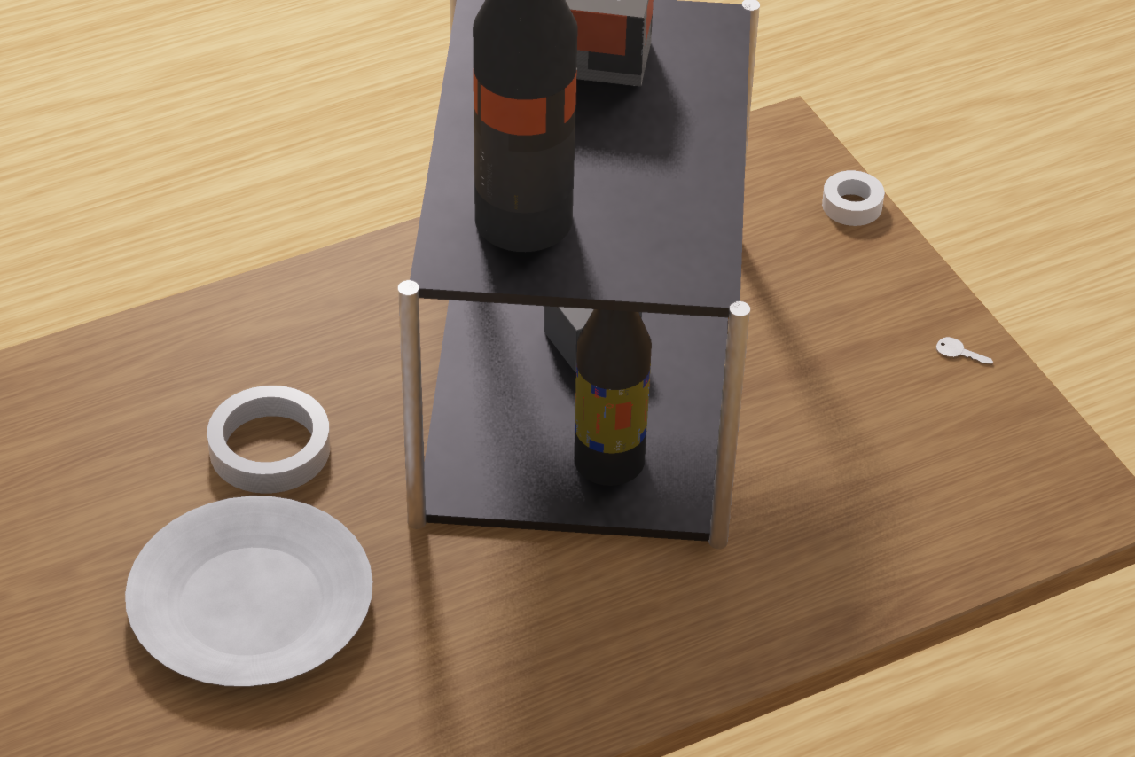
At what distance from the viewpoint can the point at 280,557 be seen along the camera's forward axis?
2.084 m

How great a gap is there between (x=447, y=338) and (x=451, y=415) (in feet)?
0.308

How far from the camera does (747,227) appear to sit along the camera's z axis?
2380 millimetres

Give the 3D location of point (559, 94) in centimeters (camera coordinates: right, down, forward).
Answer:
(-0.5, -20.7, 185.8)

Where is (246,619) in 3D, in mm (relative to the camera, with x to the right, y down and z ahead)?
(-256, 192, 2039)

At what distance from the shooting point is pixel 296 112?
355.7 cm

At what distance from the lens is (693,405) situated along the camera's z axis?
2.204 m

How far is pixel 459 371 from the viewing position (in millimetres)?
2227

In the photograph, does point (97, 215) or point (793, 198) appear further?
point (97, 215)

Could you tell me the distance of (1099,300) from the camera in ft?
10.897

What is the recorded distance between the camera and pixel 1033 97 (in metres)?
3.609

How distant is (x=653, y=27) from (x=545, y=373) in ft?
1.033

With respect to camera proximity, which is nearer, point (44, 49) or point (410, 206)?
point (410, 206)

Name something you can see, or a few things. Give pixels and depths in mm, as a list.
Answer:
- bottle (612, 397): 2061 mm
- key (958, 350): 2267 mm

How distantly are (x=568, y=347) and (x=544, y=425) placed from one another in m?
0.079

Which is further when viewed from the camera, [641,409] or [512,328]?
[512,328]

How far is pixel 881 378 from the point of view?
7.365 feet

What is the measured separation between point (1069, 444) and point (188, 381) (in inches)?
30.07
